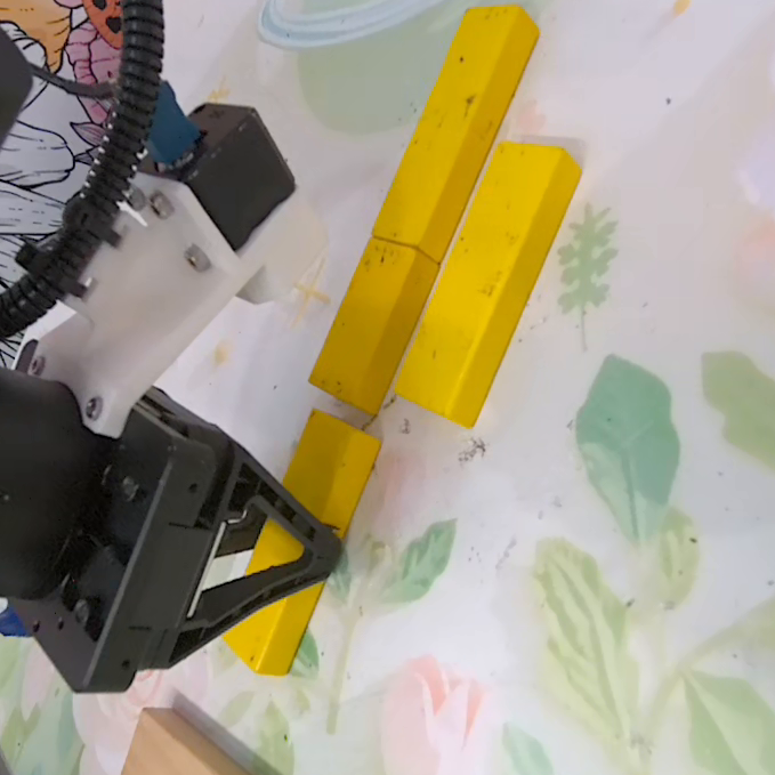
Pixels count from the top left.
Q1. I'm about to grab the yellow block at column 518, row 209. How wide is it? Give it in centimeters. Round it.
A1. 3 centimetres

